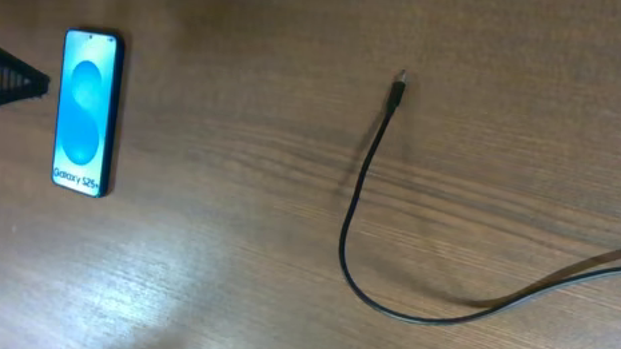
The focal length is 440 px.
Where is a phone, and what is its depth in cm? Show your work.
Pixel: (94, 52)
Opposite edges: (79, 191), (96, 33)
Span in pixels = sqrt((96 - 79)**2 + (191 - 33)**2) = 159 px
Actual span ~ 15.8 cm
Depth = focal length * actual span / span in pixels = 440 * 15.8 / 159 = 43.7 cm
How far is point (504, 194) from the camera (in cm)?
30.4
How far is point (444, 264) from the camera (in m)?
0.323
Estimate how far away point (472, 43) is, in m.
0.304
